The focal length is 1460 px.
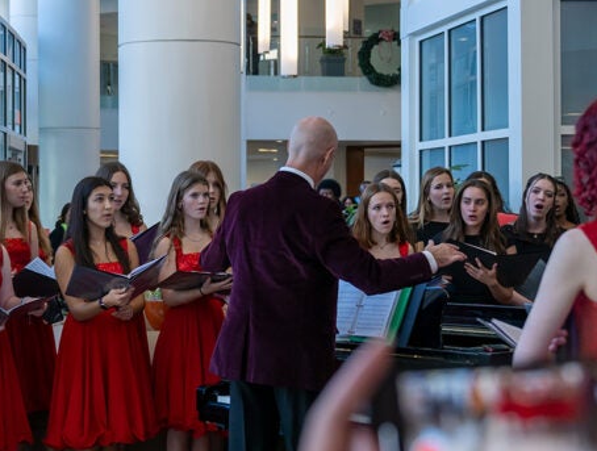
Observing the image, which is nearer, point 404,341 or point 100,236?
point 404,341

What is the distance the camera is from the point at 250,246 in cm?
563

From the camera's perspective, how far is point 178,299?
7.09 metres

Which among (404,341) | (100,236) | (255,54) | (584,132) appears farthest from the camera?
(255,54)

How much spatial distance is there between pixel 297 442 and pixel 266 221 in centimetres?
87

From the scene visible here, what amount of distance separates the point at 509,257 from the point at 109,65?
80.8ft

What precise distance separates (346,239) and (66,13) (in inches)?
530

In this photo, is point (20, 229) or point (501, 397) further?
point (20, 229)

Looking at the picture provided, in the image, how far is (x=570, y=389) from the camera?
2.63 ft

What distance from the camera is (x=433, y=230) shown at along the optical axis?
8.80m

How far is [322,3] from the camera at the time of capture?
119 ft

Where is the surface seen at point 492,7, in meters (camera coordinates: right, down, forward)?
(1.41, -1.59, 10.64)

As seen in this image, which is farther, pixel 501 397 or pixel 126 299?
pixel 126 299

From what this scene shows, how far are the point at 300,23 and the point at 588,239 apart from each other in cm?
3324

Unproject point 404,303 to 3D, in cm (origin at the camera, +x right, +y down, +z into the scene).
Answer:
(44, 32, 603)

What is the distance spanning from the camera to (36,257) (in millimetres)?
7700

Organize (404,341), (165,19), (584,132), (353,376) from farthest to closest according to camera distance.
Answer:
(165,19)
(404,341)
(584,132)
(353,376)

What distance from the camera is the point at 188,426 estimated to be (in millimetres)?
7156

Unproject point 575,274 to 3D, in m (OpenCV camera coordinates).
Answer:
(0.78, 0.14, 4.09)

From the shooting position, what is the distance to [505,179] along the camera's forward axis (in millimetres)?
10382

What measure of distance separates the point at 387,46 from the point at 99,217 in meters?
19.8

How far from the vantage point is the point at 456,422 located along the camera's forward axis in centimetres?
81

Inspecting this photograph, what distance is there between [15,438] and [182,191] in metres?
1.43
